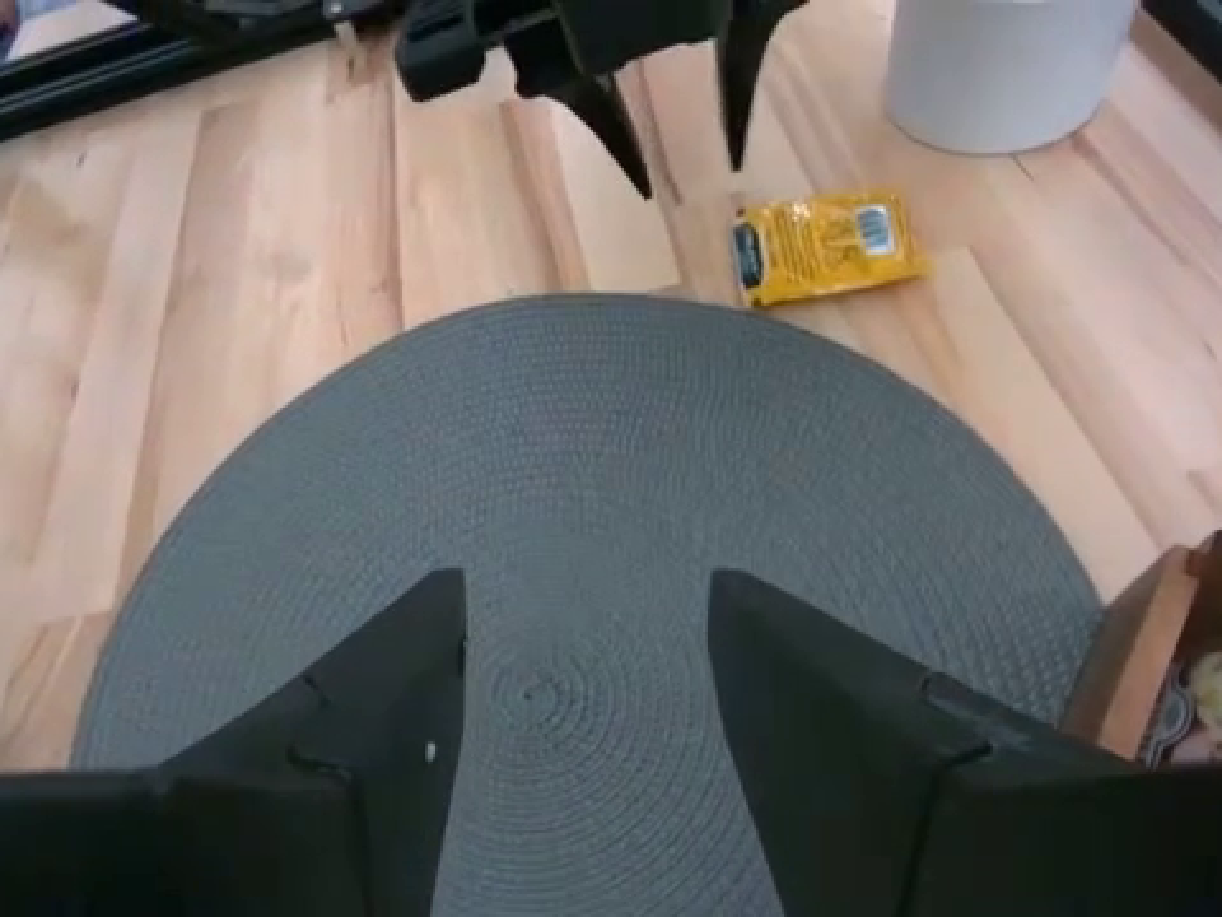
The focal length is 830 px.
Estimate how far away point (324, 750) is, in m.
0.06
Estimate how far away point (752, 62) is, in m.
0.30
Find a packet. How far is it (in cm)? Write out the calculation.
Position in the image: (823, 245)
Endpoints: (737, 261), (913, 229)
Size in the image = √((913 − 737)² + (261 − 229)²) = 179 px
Real size ≈ 7.4 cm
Depth = focal length × real size ÷ size in the image = 830 × 7.4 ÷ 179 = 34.3 cm
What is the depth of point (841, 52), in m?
0.44
